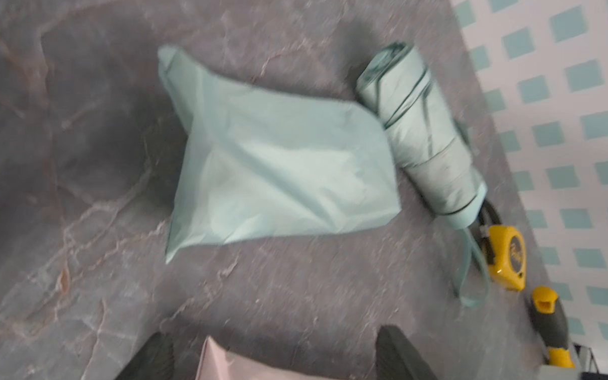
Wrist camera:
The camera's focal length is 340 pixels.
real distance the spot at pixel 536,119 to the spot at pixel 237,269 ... 18.6 in.
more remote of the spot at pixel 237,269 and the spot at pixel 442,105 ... The spot at pixel 442,105.
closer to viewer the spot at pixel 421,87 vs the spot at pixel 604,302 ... The spot at pixel 421,87.
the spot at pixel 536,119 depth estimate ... 18.9 in.
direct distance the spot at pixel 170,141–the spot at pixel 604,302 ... 25.5 in.
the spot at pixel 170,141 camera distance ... 6.5 in.
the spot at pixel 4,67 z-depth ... 4.8 in.
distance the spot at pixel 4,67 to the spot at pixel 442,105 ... 10.7 in.
